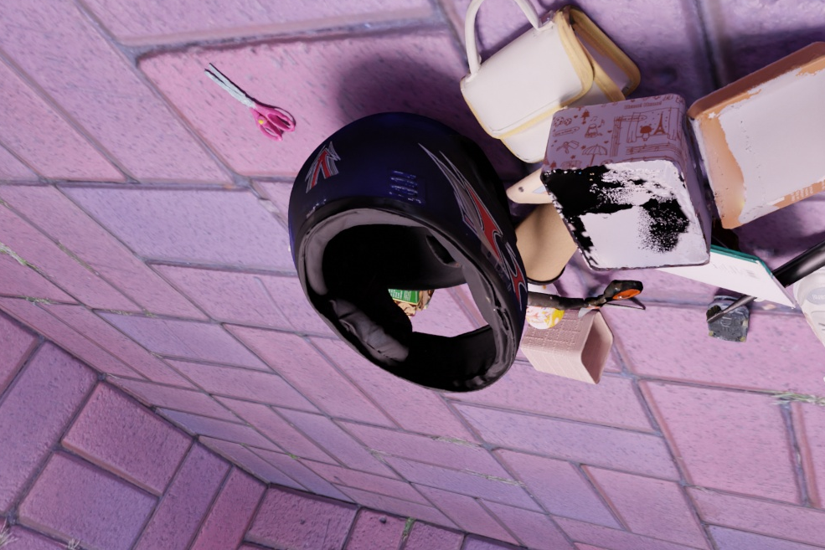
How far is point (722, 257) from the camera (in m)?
0.888
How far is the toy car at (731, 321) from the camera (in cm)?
103.4
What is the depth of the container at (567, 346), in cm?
119.3
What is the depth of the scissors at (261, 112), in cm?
98.7
